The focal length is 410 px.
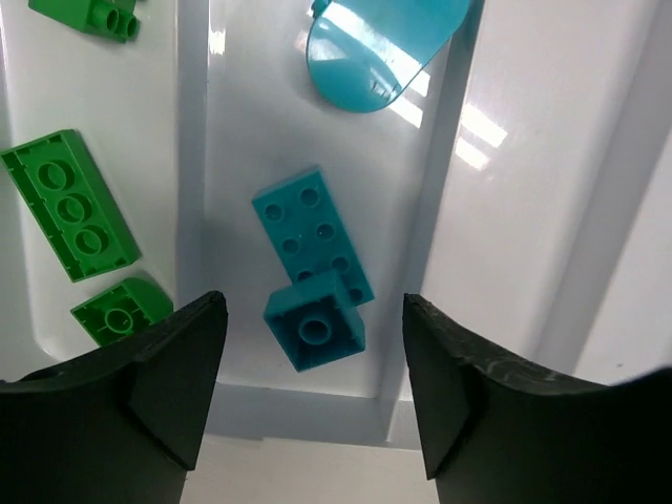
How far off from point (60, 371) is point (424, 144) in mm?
158

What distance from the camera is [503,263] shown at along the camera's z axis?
0.666 ft

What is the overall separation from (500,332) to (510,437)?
16.9 cm

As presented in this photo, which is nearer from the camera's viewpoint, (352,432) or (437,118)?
(437,118)

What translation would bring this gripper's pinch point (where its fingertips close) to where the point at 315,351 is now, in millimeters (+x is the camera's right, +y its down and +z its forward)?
(0, 23, 23)

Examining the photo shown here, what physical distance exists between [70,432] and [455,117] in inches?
6.30

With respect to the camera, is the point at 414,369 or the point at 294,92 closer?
the point at 414,369

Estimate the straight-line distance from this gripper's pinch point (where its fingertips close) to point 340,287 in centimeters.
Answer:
2.8

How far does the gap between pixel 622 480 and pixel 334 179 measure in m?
0.16

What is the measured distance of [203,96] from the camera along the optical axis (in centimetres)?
17.6

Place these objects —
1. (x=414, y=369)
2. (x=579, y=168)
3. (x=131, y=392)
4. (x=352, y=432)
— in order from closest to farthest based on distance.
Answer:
(x=131, y=392)
(x=414, y=369)
(x=579, y=168)
(x=352, y=432)

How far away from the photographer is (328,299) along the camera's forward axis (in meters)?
0.16

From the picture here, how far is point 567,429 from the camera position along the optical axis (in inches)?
1.92

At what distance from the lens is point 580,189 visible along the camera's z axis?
0.622 ft

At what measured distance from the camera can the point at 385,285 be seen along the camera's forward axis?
0.679 ft

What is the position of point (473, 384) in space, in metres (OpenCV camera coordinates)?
(0.027, 0.024, 0.077)

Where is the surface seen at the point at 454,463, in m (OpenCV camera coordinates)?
(0.027, 0.045, 0.089)

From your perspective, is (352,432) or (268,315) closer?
(268,315)

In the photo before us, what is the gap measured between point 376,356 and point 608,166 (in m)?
0.14

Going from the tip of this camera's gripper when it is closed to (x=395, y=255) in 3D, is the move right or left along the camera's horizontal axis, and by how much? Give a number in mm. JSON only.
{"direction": "right", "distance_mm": 38}

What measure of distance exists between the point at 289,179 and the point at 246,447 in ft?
0.55

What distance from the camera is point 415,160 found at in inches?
7.30

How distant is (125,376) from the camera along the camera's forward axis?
0.08 meters

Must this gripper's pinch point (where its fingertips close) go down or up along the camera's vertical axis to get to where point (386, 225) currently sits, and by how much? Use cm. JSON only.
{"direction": "up", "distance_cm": 3.1}

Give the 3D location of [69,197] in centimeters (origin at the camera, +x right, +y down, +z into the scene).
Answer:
(-11.4, -2.6, 18.0)

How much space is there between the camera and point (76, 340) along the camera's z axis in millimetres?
221

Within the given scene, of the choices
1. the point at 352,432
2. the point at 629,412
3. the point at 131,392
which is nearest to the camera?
the point at 629,412
